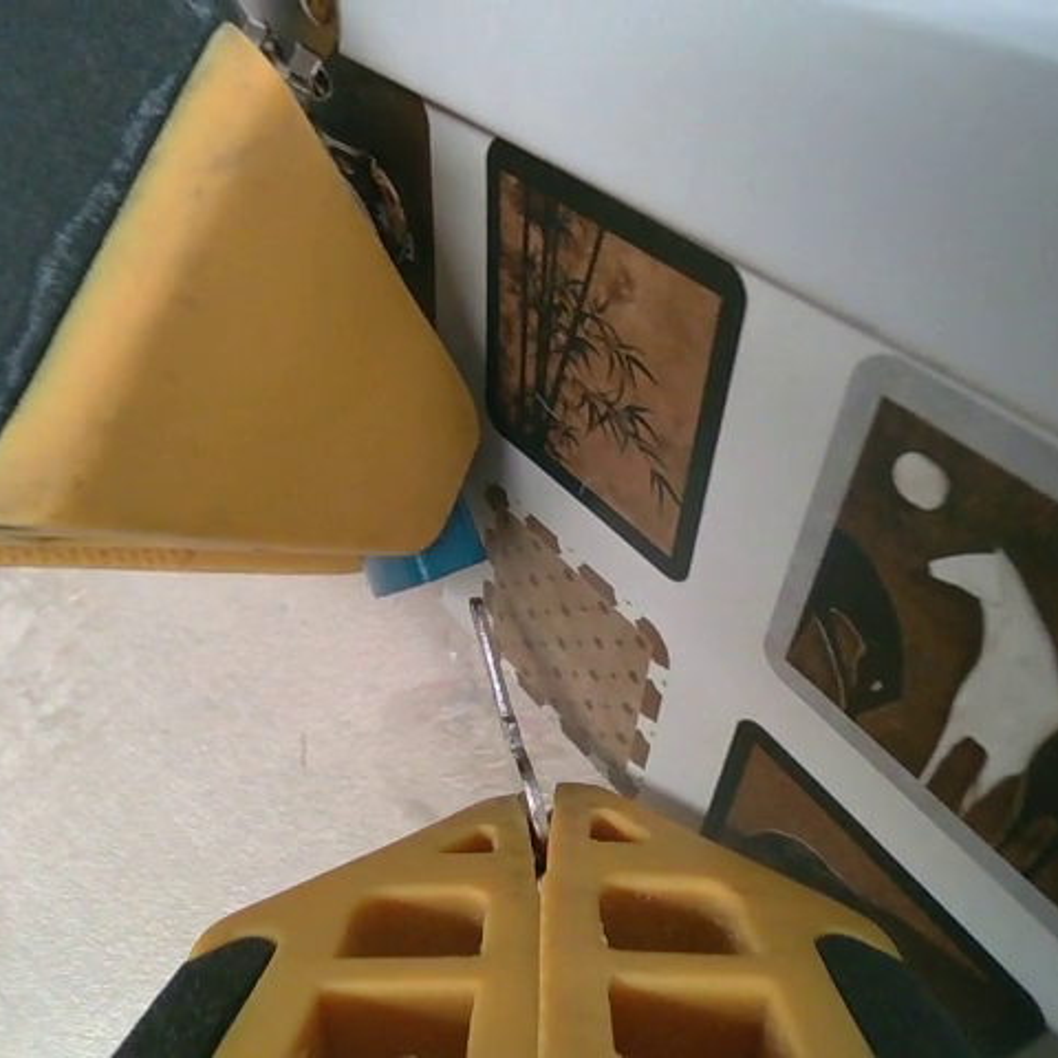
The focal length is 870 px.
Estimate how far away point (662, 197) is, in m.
0.06
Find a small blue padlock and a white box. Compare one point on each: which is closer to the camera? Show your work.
Small blue padlock: at (424, 569), depth ≈ 9.0 cm
White box: at (986, 265), depth ≈ 3.9 cm
Comparison: 3.9 < 9.0
Closer: white box
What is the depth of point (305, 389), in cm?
6.7
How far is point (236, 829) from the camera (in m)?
0.17
